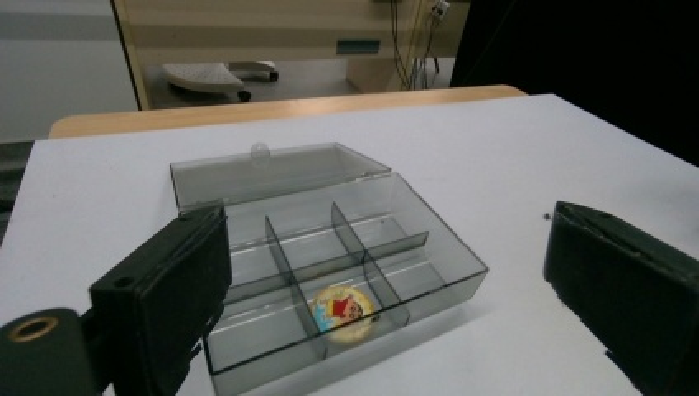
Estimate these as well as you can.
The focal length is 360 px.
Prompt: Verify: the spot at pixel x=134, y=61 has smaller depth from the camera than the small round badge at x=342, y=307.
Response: no

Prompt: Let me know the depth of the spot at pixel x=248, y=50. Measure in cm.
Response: 140.8 cm

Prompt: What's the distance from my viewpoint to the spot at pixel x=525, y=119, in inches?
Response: 22.5 in

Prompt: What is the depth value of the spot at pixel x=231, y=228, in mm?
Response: 277 mm

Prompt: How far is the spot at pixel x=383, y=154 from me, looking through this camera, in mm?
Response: 431 mm

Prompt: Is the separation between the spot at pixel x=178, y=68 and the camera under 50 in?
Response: no

